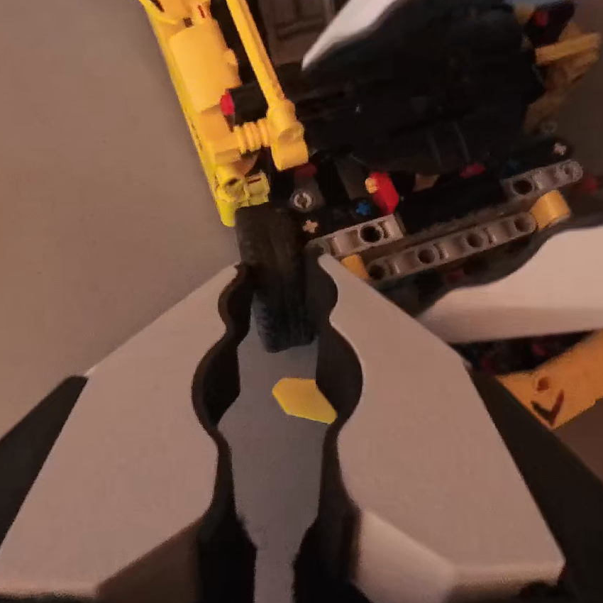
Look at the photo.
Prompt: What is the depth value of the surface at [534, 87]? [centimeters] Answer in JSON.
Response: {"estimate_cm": 16}

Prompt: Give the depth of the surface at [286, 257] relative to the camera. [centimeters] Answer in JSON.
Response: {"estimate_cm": 14}

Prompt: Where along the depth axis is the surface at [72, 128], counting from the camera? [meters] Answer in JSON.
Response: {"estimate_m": 0.21}

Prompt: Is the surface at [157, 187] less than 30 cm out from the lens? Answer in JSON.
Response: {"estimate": true}

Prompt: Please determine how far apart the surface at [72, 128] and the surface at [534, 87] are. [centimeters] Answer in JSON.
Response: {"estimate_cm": 15}

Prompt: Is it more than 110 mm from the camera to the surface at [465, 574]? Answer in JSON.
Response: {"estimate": false}

